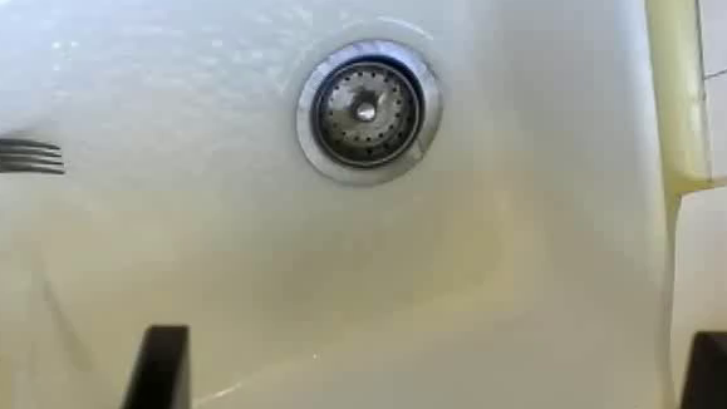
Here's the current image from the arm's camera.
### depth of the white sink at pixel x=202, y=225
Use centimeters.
about 70.0 centimeters

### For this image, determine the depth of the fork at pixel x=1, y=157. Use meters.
about 0.638 meters

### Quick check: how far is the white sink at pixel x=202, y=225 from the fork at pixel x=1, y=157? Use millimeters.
about 156 millimeters

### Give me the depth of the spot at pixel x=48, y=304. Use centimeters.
about 69.2 centimeters

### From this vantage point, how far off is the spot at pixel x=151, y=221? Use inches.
about 27.1 inches

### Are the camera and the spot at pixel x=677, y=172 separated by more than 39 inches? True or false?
false

